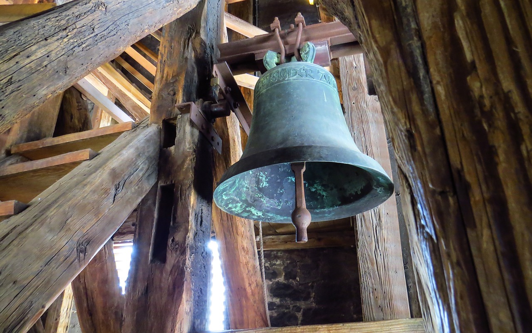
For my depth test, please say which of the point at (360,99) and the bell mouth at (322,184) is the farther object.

The farther one is the point at (360,99).

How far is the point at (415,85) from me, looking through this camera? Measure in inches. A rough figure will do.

Roughly 43 inches from the viewpoint.

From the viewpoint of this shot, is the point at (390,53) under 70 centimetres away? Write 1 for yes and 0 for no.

0

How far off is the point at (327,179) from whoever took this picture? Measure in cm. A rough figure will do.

I'd estimate 225 centimetres.

